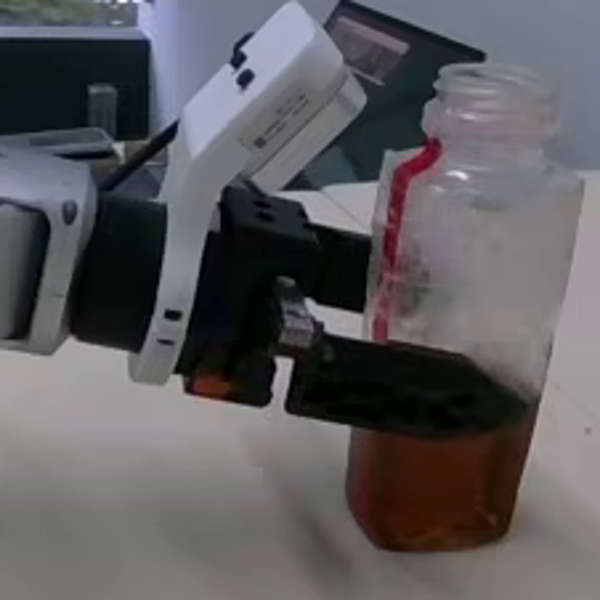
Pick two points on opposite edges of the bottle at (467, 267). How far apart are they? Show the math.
Physical size ≈ 16.3 cm
Edges: (421, 549), (501, 67)
Size in pixels = √((501 - 421)² + (549 - 67)²) = 489 px
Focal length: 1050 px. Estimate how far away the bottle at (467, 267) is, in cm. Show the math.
Depth = focal length × physical size / size in pixels = 1050 × 16.3 / 489 = 35.0 cm
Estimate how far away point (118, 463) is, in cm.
41.3
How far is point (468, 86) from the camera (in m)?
0.318
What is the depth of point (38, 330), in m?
0.323
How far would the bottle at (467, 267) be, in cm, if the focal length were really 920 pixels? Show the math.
Depth = focal length × physical size / size in pixels = 920 × 16.3 / 489 = 30.7 cm
